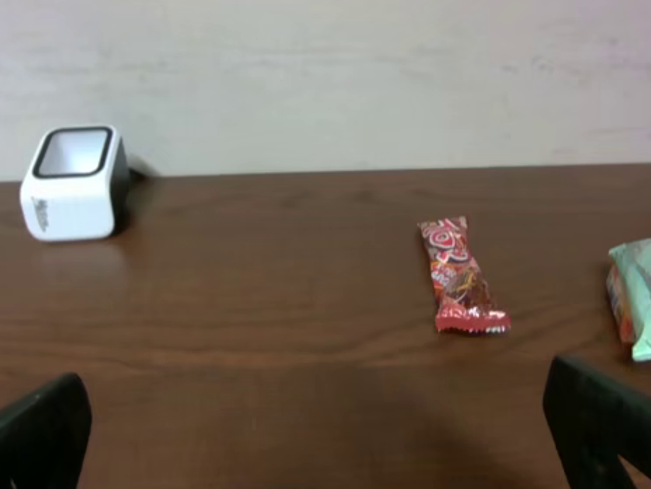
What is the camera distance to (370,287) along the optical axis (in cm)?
39.5

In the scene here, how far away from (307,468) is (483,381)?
0.435 feet

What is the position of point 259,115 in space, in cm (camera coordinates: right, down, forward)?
(-8.3, -16.1, 56.5)

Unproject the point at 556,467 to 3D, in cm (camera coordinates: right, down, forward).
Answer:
(12.9, 12.4, 25.8)

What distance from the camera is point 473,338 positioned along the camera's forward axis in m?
0.344

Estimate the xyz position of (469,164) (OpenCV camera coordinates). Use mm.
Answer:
(195, -109, 624)

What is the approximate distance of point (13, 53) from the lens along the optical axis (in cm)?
50.4

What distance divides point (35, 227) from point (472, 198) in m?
0.476

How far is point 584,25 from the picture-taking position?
54.5 cm

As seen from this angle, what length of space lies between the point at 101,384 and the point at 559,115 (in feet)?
1.982

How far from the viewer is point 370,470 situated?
0.837 ft

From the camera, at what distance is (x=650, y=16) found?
21.55 inches

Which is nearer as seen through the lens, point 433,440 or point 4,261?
point 433,440

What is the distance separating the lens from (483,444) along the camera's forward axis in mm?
269

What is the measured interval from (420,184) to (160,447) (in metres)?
0.428

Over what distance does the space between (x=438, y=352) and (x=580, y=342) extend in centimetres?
10.6

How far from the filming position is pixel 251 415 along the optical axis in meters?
0.284

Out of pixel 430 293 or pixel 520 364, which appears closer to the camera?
pixel 520 364

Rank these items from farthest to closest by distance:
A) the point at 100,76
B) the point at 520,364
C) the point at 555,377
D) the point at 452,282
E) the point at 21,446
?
1. the point at 100,76
2. the point at 452,282
3. the point at 520,364
4. the point at 555,377
5. the point at 21,446

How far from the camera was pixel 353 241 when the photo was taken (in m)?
0.461

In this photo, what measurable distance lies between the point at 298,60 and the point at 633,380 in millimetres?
448

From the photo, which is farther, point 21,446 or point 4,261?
point 4,261

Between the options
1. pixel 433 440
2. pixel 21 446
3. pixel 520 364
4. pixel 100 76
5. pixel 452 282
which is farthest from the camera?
pixel 100 76
